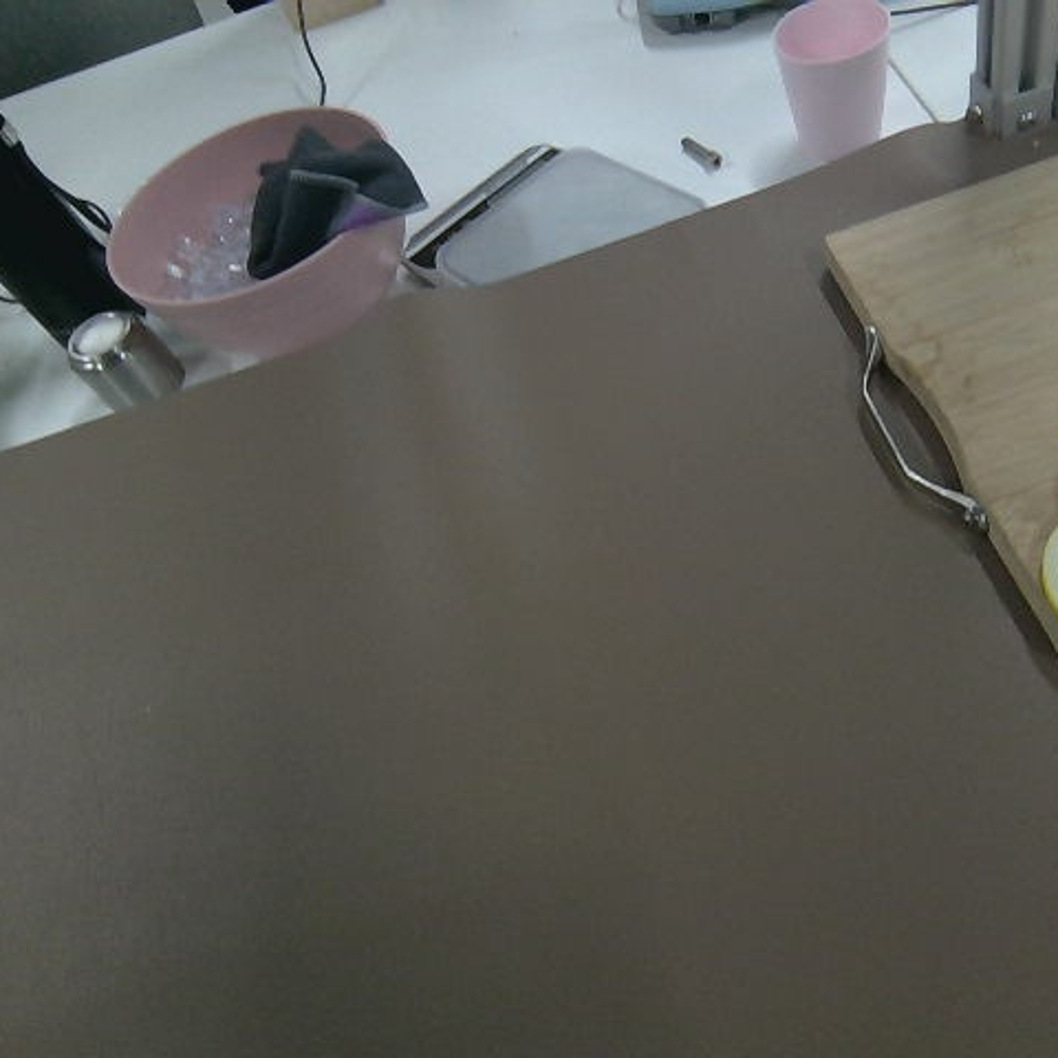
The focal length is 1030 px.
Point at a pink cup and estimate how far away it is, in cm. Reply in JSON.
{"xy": [829, 42], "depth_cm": 67.9}
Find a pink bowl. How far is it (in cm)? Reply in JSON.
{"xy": [300, 307], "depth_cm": 62.1}
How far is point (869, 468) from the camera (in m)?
0.43
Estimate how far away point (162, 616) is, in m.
0.47
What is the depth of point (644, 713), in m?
0.39
